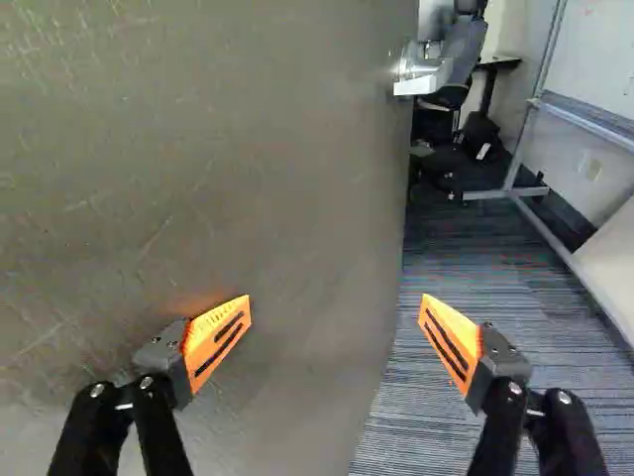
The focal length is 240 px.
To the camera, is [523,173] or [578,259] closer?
[578,259]

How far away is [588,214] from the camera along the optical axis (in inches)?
50.21

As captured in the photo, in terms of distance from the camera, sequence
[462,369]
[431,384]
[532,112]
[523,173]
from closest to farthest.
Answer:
[462,369], [431,384], [532,112], [523,173]

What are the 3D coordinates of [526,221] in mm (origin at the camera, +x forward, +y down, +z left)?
(1494, -169, -1280)

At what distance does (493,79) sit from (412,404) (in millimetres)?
2831

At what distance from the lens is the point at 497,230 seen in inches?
58.23

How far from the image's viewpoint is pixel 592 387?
0.815m

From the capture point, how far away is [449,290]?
3.988 ft

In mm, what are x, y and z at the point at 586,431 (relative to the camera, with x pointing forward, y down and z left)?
(83, 69, -98)

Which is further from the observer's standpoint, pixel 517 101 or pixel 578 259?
pixel 517 101

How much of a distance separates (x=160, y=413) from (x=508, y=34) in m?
3.114

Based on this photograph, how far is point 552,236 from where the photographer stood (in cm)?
124.3

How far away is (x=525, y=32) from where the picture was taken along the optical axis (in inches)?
68.07

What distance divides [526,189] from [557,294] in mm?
824

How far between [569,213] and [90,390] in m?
2.066

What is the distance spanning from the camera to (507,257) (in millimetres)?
1311

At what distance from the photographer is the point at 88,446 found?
79mm

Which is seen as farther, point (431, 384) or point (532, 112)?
point (532, 112)

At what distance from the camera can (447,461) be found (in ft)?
2.434

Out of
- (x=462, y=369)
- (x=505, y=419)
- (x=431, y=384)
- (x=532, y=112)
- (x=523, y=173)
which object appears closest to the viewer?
(x=505, y=419)

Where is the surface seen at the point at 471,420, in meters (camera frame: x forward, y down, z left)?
(0.809, 0.601, -0.504)

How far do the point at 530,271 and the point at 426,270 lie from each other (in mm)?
514
